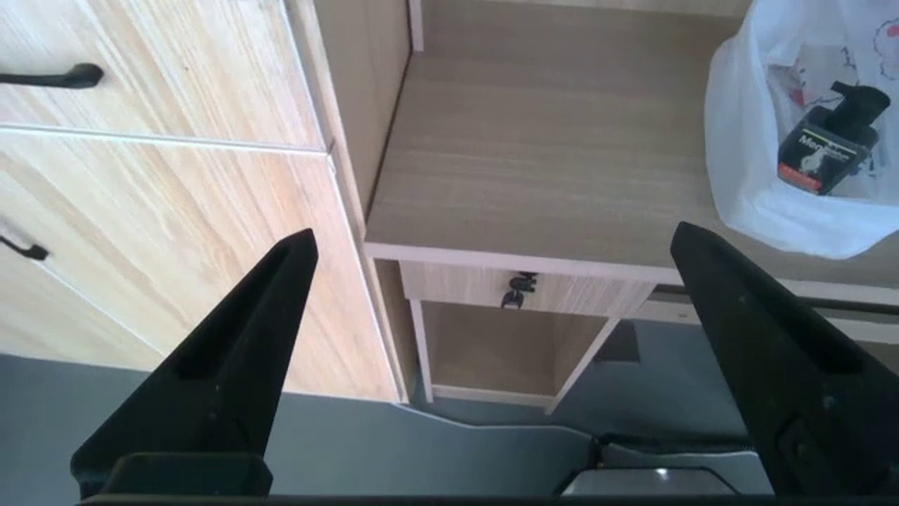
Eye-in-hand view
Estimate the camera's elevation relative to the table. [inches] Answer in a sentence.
The camera is at 14.8 in.
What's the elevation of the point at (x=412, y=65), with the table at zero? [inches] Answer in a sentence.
Its height is 0.0 in.
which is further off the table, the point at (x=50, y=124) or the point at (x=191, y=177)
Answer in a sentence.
It's the point at (x=50, y=124).
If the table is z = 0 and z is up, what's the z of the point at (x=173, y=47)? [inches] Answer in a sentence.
Its height is 7.6 in.
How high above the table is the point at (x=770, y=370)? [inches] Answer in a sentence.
Its height is 11.3 in.
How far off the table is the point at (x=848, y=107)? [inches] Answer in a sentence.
It's 4.6 in up.
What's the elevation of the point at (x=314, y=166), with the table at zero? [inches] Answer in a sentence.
It's 3.6 in up.
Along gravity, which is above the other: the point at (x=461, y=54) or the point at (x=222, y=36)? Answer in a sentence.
It's the point at (x=222, y=36).
